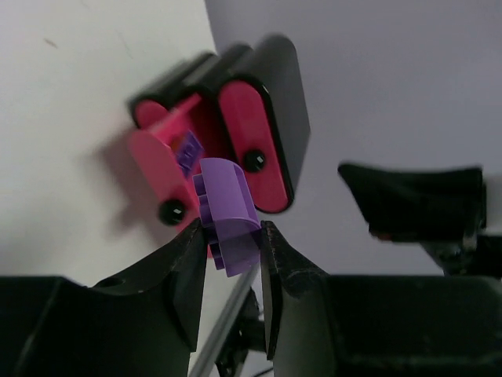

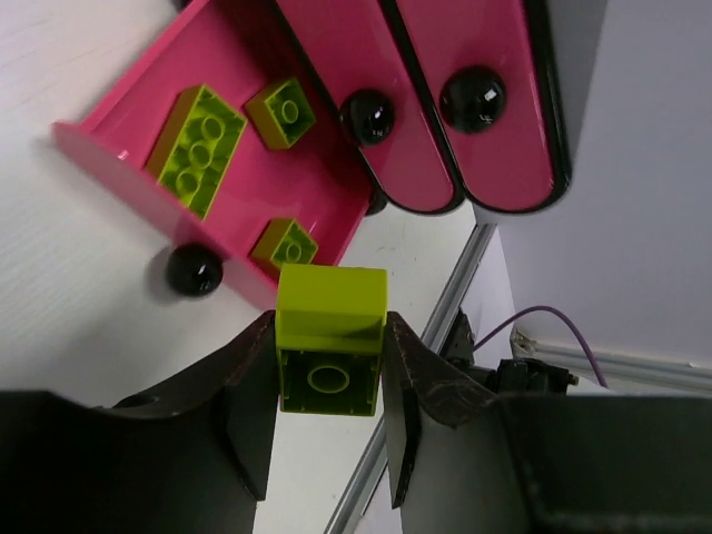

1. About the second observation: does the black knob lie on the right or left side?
left
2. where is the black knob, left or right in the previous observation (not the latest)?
left
